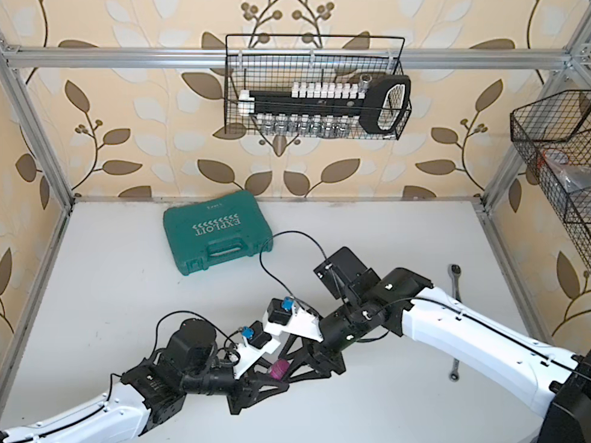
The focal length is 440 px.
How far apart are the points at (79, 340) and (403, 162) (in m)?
0.913
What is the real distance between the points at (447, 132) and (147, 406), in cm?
93.8
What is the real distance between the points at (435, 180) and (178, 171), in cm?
70.0
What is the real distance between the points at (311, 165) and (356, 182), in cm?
13.8
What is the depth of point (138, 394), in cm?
59.4
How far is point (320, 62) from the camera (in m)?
0.931
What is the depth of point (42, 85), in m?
1.012
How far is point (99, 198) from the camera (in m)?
1.266
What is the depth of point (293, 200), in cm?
125.2
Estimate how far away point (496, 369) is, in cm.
48.7
